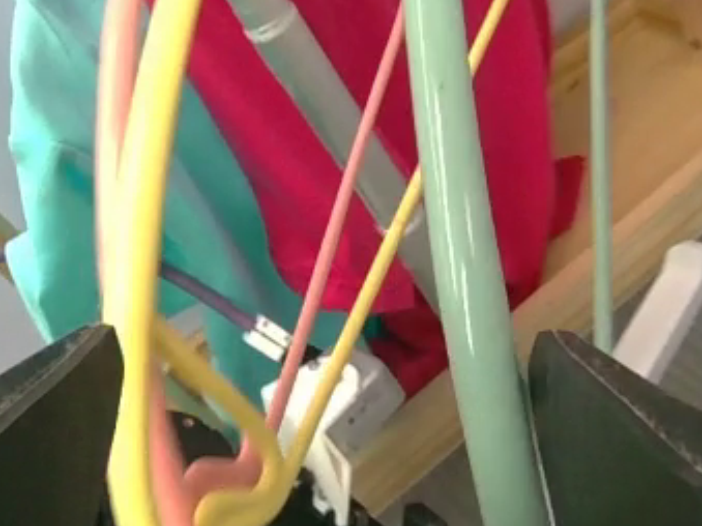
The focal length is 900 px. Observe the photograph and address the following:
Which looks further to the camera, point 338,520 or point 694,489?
point 338,520

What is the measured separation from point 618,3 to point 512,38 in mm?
251

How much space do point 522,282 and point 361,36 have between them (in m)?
0.24

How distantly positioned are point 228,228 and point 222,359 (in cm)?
6.7

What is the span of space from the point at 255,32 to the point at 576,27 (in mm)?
535

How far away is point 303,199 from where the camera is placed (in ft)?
1.41

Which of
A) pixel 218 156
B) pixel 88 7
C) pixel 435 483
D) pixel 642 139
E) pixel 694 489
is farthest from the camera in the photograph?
pixel 642 139

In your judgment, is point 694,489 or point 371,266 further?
point 371,266

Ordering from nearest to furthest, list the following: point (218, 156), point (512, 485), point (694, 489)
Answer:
point (694, 489) < point (512, 485) < point (218, 156)

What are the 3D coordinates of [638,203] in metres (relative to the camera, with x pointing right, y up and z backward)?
(0.221, 0.046, -0.691)

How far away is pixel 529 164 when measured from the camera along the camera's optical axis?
2.114 feet

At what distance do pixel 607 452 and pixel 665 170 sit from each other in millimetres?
634

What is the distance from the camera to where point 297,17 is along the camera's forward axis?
1.159ft

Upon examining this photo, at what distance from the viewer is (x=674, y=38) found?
2.608ft

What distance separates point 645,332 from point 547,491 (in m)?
0.49

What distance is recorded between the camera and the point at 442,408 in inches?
24.27

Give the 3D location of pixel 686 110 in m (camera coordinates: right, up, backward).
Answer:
(0.274, 0.125, -0.730)

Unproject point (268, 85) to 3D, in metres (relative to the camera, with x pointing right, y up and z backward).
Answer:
(-0.038, 0.081, -0.408)

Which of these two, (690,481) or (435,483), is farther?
(435,483)

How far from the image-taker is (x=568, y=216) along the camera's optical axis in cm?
71.4

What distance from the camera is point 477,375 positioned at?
0.431ft

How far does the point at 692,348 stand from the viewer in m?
0.60

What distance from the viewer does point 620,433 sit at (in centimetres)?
10.5
